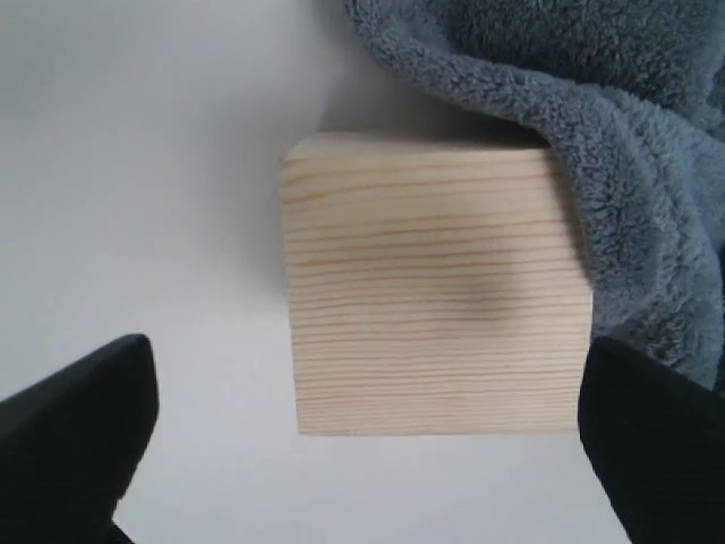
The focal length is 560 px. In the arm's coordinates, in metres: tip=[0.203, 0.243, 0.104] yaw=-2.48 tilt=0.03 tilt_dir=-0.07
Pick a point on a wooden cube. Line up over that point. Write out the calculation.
Wooden cube: pixel (436, 298)
Where the gripper would land: (368, 335)
Error right in the image ≈ 0.018 m
Error up in the image ≈ 0.011 m
Image right, in the arm's axes = (cos(yaw), sin(yaw)) = (cos(-2.48), sin(-2.48)) = (-0.789, -0.614)
Image up, in the arm's axes = (-sin(yaw), cos(yaw)) = (0.614, -0.789)
Move = error right * image right + error up * image up = 0.018 * (-0.789, -0.614) + 0.011 * (0.614, -0.789) = (-0.007, -0.020) m
Target = tip + move = (0.203, 0.243) + (-0.007, -0.020) = (0.196, 0.223) m
Length of the move = sqrt((-0.007)^2 + (-0.020)^2) = 0.021 m
Already lined up (within 0.02 m)? 0.021 >= 0.02, so no
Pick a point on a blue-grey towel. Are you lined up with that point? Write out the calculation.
Blue-grey towel: pixel (588, 91)
Where the gripper would land: (368, 335)
Error right in the image ≈ 0.053 m
Error up in the image ≈ 0.064 m
Image right, in the arm's axes = (cos(yaw), sin(yaw)) = (cos(-2.48), sin(-2.48)) = (-0.789, -0.614)
Image up, in the arm's axes = (-sin(yaw), cos(yaw)) = (0.614, -0.789)
Move = error right * image right + error up * image up = 0.053 * (-0.789, -0.614) + 0.064 * (0.614, -0.789) = (-0.003, -0.083) m
Target = tip + move = (0.203, 0.243) + (-0.003, -0.083) = (0.200, 0.160) m
Length of the move = sqrt((-0.003)^2 + (-0.083)^2) = 0.083 m
Lined up (within 0.02 m)? 0.083 >= 0.02, so no
